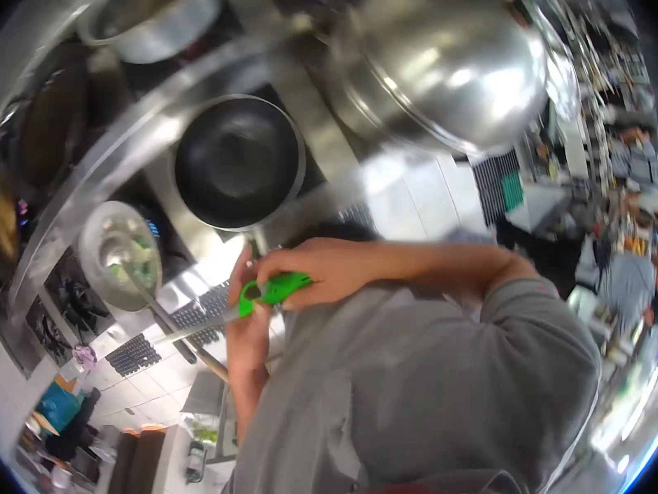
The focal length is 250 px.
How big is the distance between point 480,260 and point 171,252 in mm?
705

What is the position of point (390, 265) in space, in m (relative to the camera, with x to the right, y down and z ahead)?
(0.084, 0.025, 0.337)

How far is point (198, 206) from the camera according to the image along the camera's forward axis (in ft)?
1.634

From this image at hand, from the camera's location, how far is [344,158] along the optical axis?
0.598 meters

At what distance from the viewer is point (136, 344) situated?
144.5cm

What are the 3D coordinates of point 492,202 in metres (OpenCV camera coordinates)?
(1.349, -0.357, 1.747)

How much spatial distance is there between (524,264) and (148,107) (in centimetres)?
78.8

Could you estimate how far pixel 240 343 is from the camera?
299 mm

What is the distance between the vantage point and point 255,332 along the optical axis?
29.1cm

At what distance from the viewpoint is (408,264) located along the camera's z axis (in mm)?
333

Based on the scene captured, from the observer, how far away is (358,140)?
1.900 feet

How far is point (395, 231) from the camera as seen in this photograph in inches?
68.21

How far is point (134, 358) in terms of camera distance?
1445 mm

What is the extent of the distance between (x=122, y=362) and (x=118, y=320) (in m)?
1.526

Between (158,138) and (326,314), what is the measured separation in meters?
0.595

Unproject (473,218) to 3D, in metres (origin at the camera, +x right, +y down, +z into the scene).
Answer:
(1.115, -0.215, 1.711)

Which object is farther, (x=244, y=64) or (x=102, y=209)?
(x=244, y=64)

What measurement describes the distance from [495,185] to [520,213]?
42.0 cm

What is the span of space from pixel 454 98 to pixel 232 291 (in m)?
0.451
